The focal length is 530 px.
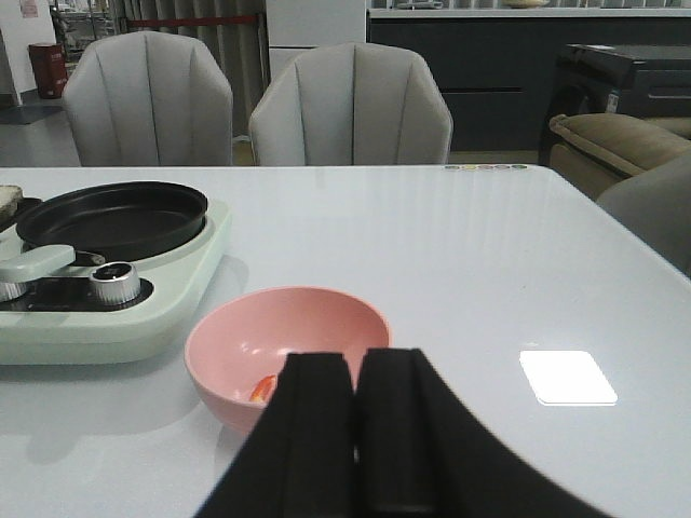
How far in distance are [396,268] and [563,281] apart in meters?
0.168

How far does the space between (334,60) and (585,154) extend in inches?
29.14

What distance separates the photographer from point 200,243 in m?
0.475

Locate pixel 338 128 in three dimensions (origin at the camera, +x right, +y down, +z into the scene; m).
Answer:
(-0.010, -0.296, 1.336)

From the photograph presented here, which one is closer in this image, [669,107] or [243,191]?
[243,191]

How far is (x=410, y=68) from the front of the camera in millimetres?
1270

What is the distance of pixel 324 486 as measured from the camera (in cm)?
7.3

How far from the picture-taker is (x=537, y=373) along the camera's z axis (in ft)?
1.341

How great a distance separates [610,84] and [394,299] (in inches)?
61.27

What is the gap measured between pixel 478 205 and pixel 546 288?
9.15 inches

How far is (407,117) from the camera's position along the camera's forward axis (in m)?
1.271

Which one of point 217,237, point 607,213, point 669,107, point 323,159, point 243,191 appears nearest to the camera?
point 217,237

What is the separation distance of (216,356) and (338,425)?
0.290 metres

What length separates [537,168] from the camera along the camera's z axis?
34.80 inches

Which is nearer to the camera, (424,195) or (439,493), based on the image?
(439,493)

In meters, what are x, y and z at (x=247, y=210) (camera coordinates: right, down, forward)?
(-0.128, -0.048, 0.719)

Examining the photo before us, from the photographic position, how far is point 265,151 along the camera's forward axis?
126.0 cm

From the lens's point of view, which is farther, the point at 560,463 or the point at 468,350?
the point at 468,350

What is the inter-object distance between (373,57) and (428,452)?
1.321 meters

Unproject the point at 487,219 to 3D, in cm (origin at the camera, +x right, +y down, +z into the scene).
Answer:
(18.8, -3.5, 69.0)

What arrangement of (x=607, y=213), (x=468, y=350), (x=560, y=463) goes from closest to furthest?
(x=560, y=463)
(x=468, y=350)
(x=607, y=213)

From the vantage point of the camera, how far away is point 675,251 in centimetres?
68.6

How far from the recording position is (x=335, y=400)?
0.305 feet
